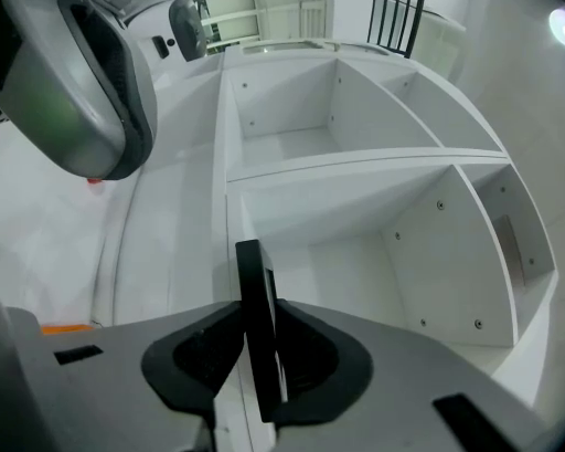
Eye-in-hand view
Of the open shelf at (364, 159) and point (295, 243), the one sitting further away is point (295, 243).
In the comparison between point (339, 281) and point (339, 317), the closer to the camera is point (339, 317).
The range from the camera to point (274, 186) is 16 cm.
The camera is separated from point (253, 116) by 48 cm.
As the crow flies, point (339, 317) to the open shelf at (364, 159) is 17 cm.
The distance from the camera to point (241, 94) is 40 cm.
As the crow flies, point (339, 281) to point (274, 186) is 28 cm.
